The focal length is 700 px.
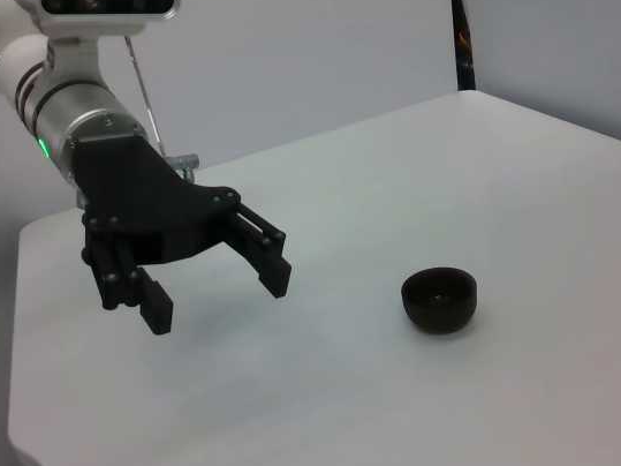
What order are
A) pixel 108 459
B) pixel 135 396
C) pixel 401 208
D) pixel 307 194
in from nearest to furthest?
pixel 108 459 < pixel 135 396 < pixel 401 208 < pixel 307 194

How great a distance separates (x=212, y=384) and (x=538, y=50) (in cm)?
55.7

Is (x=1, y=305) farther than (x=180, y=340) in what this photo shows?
Yes

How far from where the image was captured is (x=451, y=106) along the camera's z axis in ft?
2.961

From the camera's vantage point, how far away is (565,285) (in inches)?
20.01

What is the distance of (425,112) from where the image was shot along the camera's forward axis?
89.7 centimetres

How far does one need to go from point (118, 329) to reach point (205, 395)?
0.130 metres

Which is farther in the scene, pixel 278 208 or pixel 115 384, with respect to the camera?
pixel 278 208

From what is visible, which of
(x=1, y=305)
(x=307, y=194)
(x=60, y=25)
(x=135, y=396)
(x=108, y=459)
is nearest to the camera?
(x=60, y=25)

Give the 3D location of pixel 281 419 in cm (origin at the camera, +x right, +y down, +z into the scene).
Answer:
(-1.8, 11.6, 43.6)

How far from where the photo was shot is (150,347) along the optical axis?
53.2cm

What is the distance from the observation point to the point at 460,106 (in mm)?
896

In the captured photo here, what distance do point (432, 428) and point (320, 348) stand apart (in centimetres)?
11.1

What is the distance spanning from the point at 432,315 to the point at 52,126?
0.892 ft

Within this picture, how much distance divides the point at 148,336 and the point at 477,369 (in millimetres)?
254

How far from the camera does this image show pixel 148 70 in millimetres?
786

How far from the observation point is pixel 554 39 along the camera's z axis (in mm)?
770

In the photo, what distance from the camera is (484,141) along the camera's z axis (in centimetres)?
77.8

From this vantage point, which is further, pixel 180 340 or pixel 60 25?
pixel 180 340

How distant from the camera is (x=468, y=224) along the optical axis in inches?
24.14

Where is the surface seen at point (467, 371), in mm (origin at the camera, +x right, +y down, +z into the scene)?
(99, 88, 445)

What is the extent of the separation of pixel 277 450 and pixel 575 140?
19.30 inches

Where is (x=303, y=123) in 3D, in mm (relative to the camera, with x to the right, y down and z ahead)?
(-9, -138, 883)
